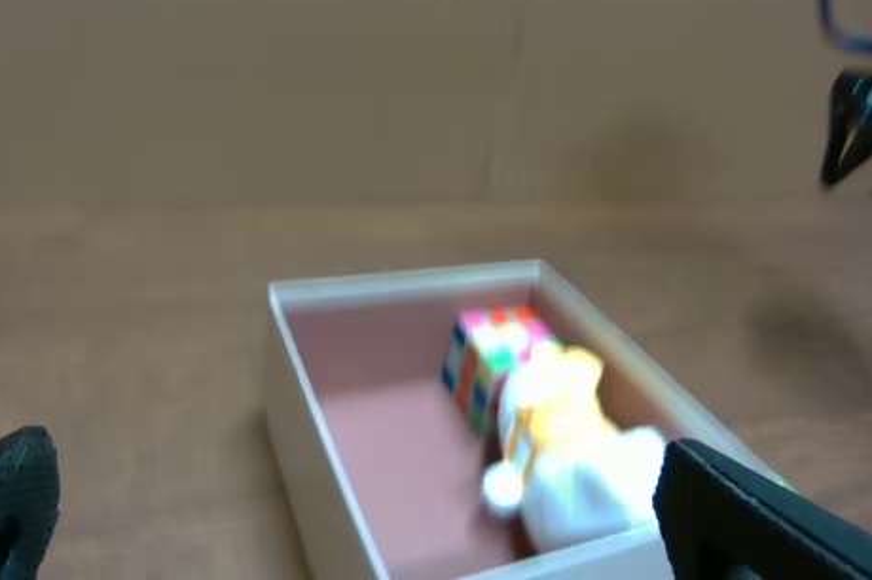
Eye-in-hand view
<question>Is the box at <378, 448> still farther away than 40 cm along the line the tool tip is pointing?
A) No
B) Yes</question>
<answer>A</answer>
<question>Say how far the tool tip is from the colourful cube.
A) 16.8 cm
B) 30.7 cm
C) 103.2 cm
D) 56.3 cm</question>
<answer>B</answer>
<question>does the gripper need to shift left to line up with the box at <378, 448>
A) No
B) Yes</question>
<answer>A</answer>
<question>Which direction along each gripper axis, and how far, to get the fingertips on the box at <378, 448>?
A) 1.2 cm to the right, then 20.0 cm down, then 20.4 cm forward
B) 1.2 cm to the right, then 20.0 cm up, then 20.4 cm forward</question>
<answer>A</answer>
